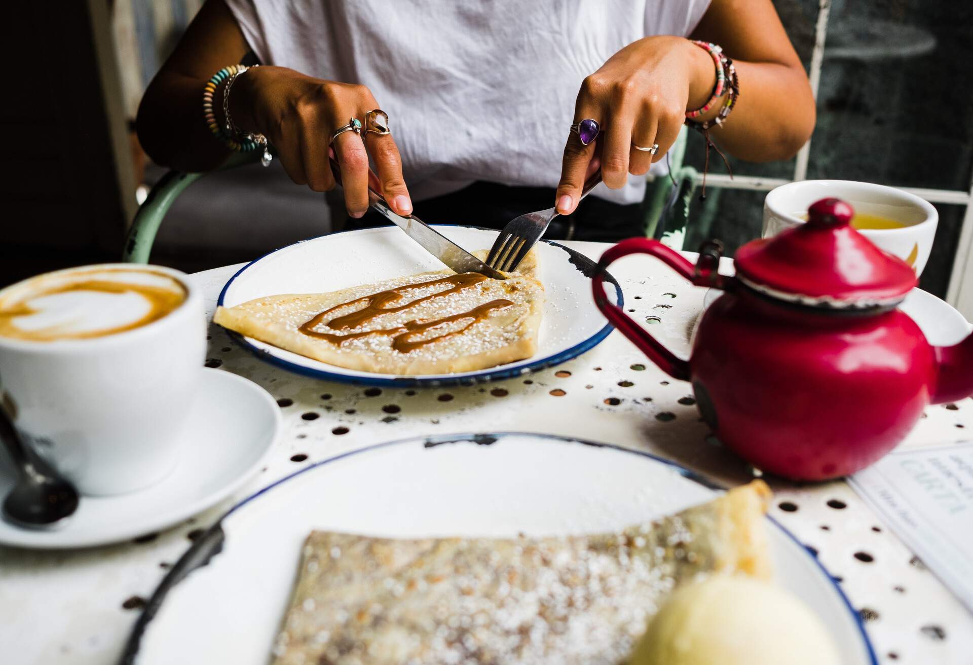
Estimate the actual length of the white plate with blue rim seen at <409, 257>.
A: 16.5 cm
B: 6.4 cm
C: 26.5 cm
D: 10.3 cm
C
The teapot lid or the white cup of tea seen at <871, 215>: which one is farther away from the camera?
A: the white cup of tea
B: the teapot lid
A
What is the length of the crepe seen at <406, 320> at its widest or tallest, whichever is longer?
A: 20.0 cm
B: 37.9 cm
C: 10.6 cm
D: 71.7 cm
A
